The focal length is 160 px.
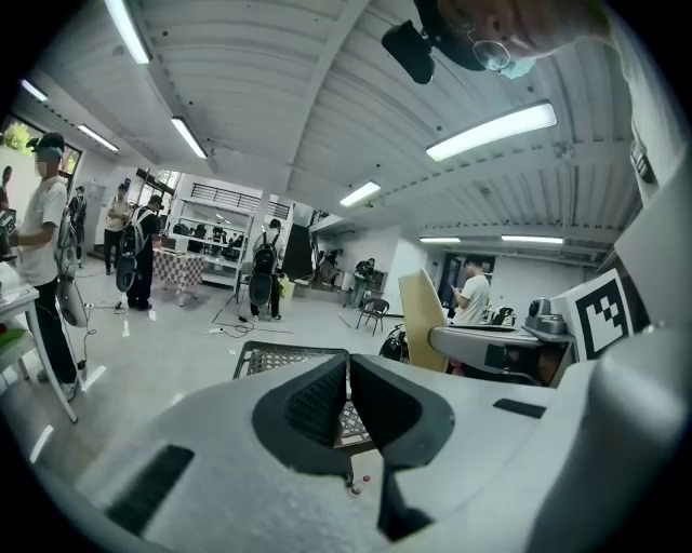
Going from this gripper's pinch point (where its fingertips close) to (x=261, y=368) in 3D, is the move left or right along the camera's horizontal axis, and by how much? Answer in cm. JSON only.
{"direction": "left", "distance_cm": 39.3}

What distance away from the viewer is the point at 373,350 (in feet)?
7.903

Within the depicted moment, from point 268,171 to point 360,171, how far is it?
6.938 ft

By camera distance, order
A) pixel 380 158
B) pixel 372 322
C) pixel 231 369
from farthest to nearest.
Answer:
pixel 372 322 → pixel 380 158 → pixel 231 369

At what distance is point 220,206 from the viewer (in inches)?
122.69

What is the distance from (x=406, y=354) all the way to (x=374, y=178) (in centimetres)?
296.9

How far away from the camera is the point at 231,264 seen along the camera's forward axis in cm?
331.9

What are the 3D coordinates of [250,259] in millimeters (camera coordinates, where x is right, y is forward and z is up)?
(-2371, 3711, 389)

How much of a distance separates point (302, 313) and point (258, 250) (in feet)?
5.473

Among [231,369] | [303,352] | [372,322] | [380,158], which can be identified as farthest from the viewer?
[372,322]

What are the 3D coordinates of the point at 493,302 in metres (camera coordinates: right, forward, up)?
(4.463, 3.905, -0.838)

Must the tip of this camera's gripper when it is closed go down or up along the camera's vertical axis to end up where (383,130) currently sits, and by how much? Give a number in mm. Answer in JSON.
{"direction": "up", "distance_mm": 1823}

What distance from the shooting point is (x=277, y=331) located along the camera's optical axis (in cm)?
225.9

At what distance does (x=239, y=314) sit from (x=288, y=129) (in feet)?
9.650

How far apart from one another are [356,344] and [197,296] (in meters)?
3.031

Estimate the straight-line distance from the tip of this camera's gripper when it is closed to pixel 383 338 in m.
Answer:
3.158

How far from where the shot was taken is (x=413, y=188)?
2.590 m

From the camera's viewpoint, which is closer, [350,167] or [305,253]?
[350,167]

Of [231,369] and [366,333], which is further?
[366,333]

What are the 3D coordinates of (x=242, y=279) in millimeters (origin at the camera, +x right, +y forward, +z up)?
(-2241, 3210, -84)

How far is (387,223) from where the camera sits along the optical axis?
475.8 cm

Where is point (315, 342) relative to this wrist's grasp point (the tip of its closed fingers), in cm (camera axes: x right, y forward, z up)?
(-45.1, 212.9, -92.8)

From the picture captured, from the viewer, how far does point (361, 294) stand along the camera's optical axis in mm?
4550

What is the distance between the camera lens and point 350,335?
9.216 feet

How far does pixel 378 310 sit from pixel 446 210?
2.625 metres

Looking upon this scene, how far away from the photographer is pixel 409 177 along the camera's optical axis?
2.413m

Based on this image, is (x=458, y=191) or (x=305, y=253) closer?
(x=458, y=191)
